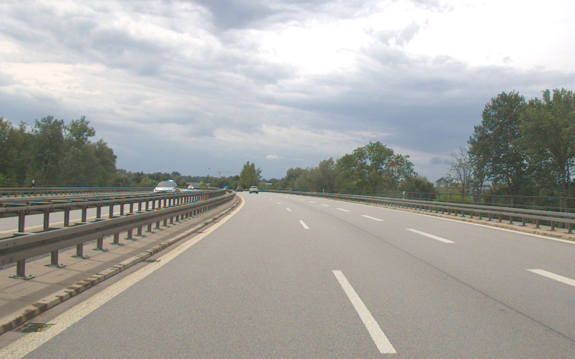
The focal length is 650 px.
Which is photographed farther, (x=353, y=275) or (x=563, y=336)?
(x=353, y=275)

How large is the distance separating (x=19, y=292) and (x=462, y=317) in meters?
5.56

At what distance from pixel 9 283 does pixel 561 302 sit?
7452mm

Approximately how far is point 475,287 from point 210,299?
4155 millimetres

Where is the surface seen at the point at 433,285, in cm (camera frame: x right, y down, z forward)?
(232, 161, 1014)

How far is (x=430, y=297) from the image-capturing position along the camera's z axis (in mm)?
9017

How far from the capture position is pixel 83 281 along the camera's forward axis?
978 cm

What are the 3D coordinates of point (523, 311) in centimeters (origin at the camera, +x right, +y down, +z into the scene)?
(298, 160, 803)

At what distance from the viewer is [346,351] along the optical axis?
6.04m

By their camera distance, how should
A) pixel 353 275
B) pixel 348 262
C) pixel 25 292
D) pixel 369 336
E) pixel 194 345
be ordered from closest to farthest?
pixel 194 345, pixel 369 336, pixel 25 292, pixel 353 275, pixel 348 262

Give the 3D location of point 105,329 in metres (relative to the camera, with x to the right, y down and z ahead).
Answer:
(-1.91, 1.52, 6.93)

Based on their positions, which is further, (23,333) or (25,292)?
(25,292)

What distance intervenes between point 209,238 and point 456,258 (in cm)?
786

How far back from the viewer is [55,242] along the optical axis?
31.7 feet

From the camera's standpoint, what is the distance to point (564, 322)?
729cm

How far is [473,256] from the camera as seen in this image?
1423 centimetres

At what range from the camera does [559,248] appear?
16.1 m

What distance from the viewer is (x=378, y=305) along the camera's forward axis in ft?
27.3

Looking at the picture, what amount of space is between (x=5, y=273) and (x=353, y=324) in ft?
17.3

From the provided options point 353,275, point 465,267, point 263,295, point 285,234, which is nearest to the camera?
point 263,295

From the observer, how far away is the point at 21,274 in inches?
372

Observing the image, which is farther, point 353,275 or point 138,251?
point 138,251

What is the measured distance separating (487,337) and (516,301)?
2364 millimetres
